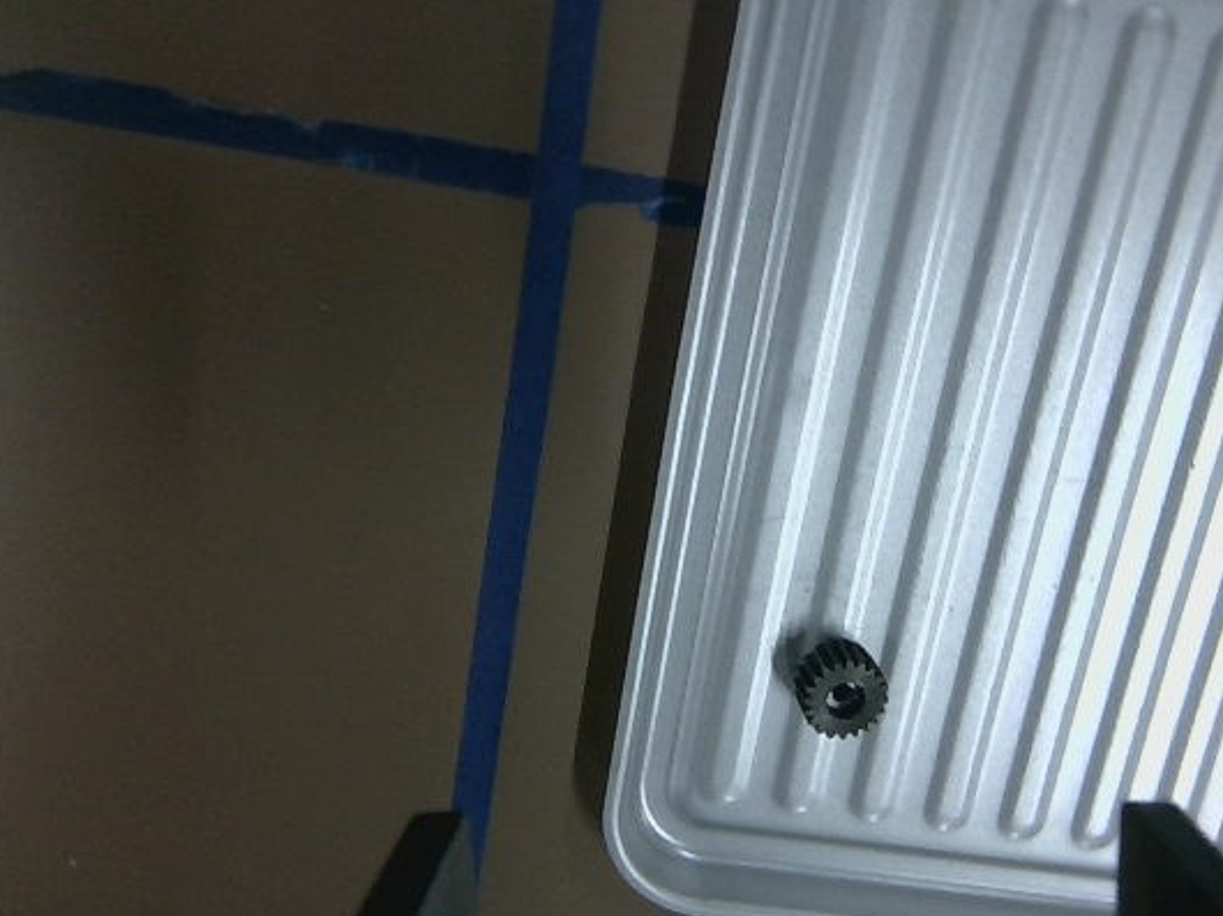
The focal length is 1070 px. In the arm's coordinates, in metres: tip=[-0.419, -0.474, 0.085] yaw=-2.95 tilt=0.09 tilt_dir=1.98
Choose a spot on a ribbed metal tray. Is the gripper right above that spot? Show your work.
Ribbed metal tray: at (1055, 393)
Where the gripper would land: (749, 599)
Error right in the image ≈ 0.072 m
Error up in the image ≈ 0.049 m
Image right, in the arm's axes = (cos(yaw), sin(yaw)) = (cos(-2.95), sin(-2.95)) = (-0.982, -0.190)
Image up, in the arm's axes = (-sin(yaw), cos(yaw)) = (0.190, -0.982)
Move = error right · image right + error up · image up = 0.072 · (-0.982, -0.190) + 0.049 · (0.190, -0.982) = (-0.061, -0.062) m
Target = tip + move = (-0.419, -0.474) + (-0.061, -0.062) = (-0.480, -0.536) m
Distance to move = √((-0.061)² + (-0.062)²) = 0.087 m
Lined up (within 0.02 m)? 0.087 ≥ 0.02, so no
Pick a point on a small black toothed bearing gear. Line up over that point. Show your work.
Small black toothed bearing gear: at (838, 677)
Where the gripper would land: (749, 599)
Error right in the image ≈ 0.020 m
Error up in the image ≈ -0.015 m
Image right, in the arm's axes = (cos(yaw), sin(yaw)) = (cos(-2.95), sin(-2.95)) = (-0.982, -0.190)
Image up, in the arm's axes = (-sin(yaw), cos(yaw)) = (0.190, -0.982)
Move = error right · image right + error up · image up = 0.020 · (-0.982, -0.190) + (-0.015) · (0.190, -0.982) = (-0.022, 0.011) m
Target = tip + move = (-0.419, -0.474) + (-0.022, 0.011) = (-0.441, -0.463) m
Distance to move = √((-0.022)² + 0.011²) = 0.025 m
Lined up to begin with (within 0.02 m)? 0.025 ≥ 0.02, so no
